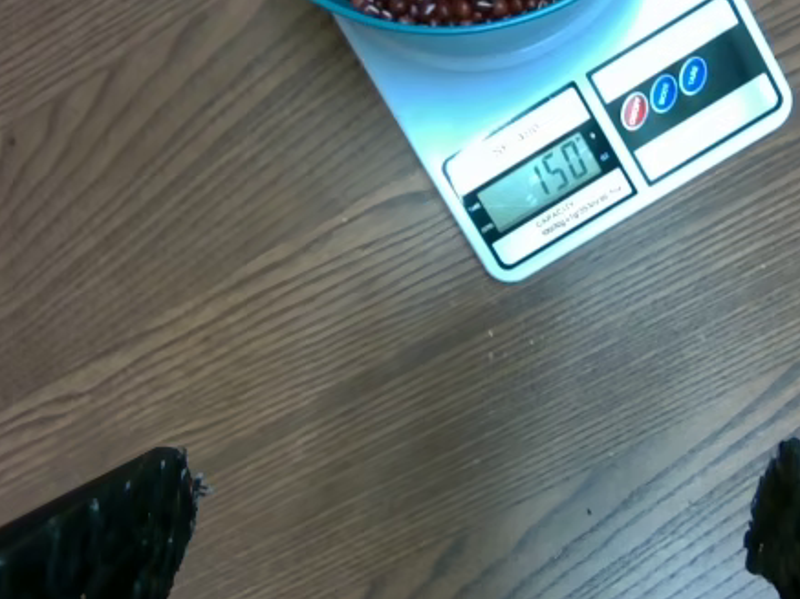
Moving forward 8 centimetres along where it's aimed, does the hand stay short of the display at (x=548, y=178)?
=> Yes.
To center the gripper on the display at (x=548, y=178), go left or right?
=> Right.
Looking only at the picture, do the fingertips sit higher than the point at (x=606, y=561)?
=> Yes.
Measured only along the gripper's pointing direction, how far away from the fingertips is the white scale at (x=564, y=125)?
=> 7.4 inches.
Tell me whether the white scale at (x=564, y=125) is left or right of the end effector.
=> Right.
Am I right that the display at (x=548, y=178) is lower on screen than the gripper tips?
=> No.
